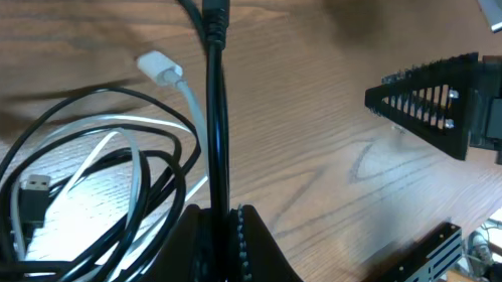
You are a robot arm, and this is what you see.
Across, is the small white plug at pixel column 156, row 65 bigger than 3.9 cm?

no

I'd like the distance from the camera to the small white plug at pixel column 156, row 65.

approx. 27.3 cm

